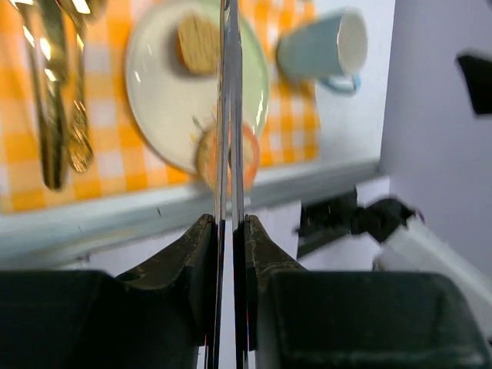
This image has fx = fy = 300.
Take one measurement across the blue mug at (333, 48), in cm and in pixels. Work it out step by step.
Real span ~ 12.1 cm
Endpoints: (282, 37), (366, 55)
Span in the image = sqrt((366 - 282)**2 + (55 - 37)**2) = 86 px
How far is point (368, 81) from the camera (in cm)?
64.4
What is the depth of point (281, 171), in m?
0.505
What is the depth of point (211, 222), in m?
0.128
